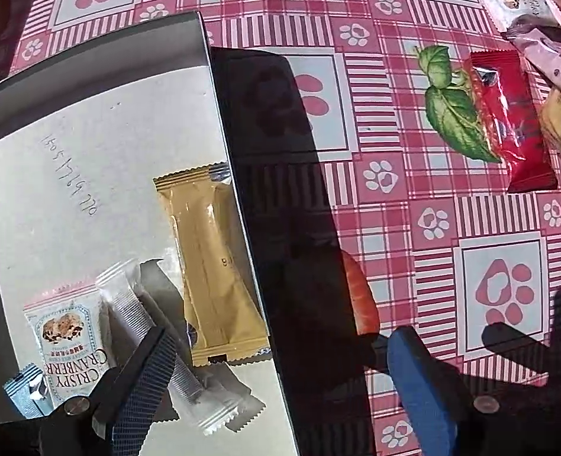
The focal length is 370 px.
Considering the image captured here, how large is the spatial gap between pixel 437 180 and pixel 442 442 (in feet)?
0.53

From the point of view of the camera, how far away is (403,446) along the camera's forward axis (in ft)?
0.59

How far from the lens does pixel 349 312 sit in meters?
0.19

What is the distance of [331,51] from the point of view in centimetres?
20.1

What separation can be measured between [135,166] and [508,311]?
23.6 centimetres

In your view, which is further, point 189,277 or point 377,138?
point 377,138

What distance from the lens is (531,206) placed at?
0.20 metres

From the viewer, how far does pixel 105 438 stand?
64 millimetres

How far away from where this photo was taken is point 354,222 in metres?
0.19

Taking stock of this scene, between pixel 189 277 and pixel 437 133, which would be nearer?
pixel 189 277

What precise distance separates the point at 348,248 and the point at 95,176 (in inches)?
5.76

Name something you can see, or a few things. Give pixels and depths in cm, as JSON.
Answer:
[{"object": "box", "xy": [77, 71], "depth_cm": 17.5}]

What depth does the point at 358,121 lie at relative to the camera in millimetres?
197

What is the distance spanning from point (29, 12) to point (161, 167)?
19.4 cm

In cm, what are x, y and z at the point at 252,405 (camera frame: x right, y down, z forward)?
(-1.5, 9.5, 18.0)

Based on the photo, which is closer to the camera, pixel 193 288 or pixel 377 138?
pixel 193 288

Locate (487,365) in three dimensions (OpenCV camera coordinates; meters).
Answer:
(0.128, 0.084, 0.187)

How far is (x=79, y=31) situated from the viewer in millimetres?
197
